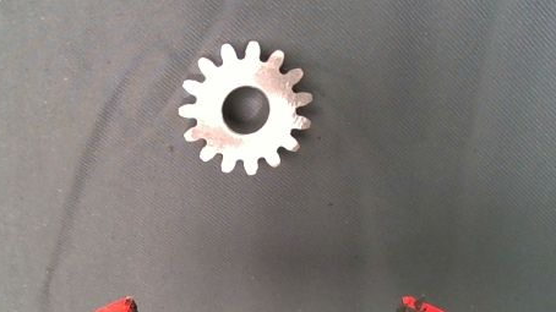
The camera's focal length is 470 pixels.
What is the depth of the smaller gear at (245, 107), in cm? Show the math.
Physical size ≈ 3.8 cm
Edges: (240, 161), (252, 40)
Apparent size = √((252 - 240)² + (161 - 40)²) = 122 px
Depth = focal length × physical size / apparent size = 470 × 3.8 / 122 = 14.6 cm
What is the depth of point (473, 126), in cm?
17.5
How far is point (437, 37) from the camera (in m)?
0.166
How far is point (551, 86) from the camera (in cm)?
17.1
